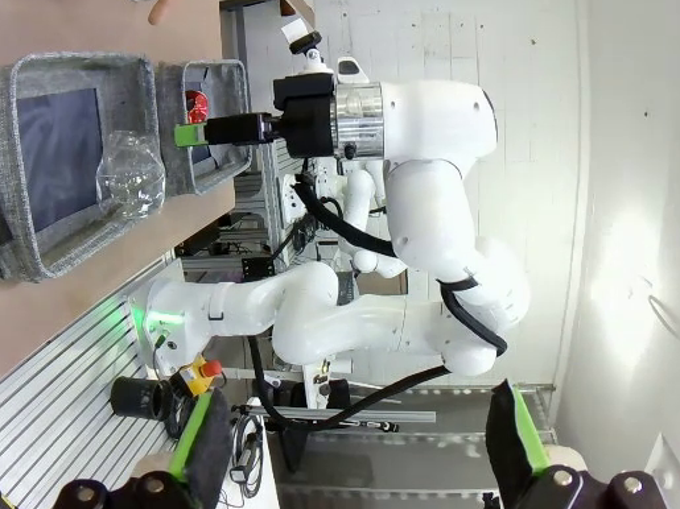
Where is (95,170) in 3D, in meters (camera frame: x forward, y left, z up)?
(0.585, 0.329, 0.116)

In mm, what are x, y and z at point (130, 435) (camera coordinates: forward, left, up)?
(870, 431, -370)

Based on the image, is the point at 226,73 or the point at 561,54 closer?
the point at 226,73

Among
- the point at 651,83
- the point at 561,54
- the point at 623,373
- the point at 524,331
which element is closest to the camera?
the point at 651,83

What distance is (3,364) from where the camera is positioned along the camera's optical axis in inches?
16.34

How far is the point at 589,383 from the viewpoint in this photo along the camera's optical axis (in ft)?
10.627

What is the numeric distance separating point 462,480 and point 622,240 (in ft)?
7.055

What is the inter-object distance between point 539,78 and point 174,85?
334.2cm

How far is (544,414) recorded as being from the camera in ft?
13.189

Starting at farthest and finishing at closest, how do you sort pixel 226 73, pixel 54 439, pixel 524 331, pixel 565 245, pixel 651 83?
1. pixel 524 331
2. pixel 565 245
3. pixel 651 83
4. pixel 226 73
5. pixel 54 439

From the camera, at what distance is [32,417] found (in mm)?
605

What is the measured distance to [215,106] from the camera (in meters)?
0.950

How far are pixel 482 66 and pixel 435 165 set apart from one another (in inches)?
129.13

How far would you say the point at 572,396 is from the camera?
357.7 centimetres

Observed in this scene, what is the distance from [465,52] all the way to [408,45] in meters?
0.432

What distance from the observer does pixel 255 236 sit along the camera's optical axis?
284.2 cm

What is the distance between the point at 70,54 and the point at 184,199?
469 mm

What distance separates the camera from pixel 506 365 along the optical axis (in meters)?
4.070

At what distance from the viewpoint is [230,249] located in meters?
2.693

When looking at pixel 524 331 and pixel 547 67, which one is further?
pixel 524 331

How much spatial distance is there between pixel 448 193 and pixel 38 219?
46.5 centimetres

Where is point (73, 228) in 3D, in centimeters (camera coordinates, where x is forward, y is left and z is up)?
(53.9, 33.5, 3.5)

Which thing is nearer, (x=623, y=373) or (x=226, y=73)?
(x=226, y=73)
